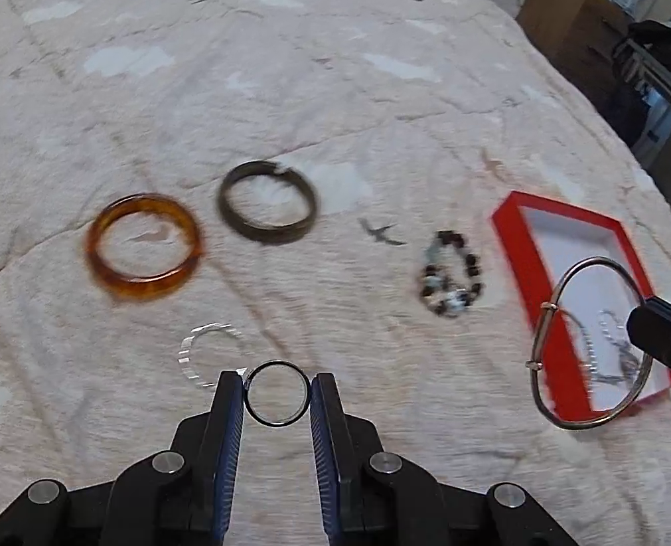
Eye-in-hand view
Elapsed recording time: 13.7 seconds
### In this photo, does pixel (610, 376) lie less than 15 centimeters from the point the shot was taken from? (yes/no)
No.

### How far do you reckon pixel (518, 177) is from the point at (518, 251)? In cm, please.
That's roughly 13.8 centimeters.

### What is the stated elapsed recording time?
13.7 seconds

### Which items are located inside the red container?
Silver-coloured jewellery, including a chain

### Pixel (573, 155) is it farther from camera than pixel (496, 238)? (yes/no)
Yes.

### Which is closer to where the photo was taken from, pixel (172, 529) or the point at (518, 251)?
That would be pixel (172, 529).

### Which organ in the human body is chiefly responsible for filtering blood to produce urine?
The kidney

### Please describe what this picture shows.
A black gripper holds a thin ring above a pale, wrinkled surface on which several bracelets and bangles lie near an open red box, while another silver bangle is held up at the right.

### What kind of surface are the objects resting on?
A pale, wrinkled, cloth-like surface

